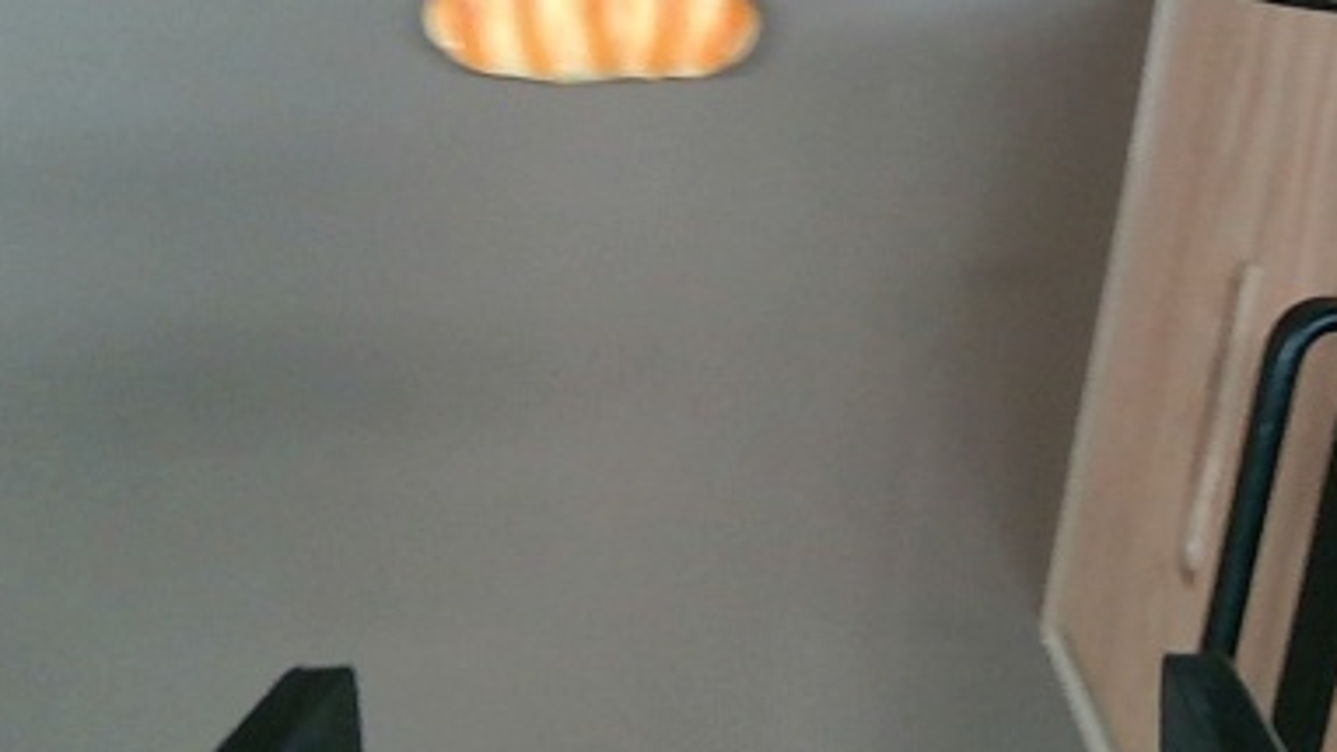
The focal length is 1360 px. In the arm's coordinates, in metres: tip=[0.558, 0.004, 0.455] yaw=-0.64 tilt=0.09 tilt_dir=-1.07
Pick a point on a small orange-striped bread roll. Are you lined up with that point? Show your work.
Small orange-striped bread roll: pixel (575, 8)
Going straight down, the gripper lands at: (736, 97)
Gap right in the picture ≈ -0.066 m
Gap up in the picture ≈ 0.043 m
Picture right, in the arm's axes = (cos(yaw), sin(yaw)) = (cos(-0.64), sin(-0.64)) = (0.802, -0.597)
Picture up, in the arm's axes = (-sin(yaw), cos(yaw)) = (0.597, 0.802)
Move = gap right × picture right + gap up × picture up = -0.066 × (0.802, -0.597) + 0.043 × (0.597, 0.802) = (-0.027, 0.074) m
New position = tip + move = (0.558, 0.004) + (-0.027, 0.074) = (0.531, 0.078) m
Distance to move = √((-0.027)² + 0.074²) = 0.079 m
Lined up (within 0.02 m)? 0.079 ≥ 0.02, so no
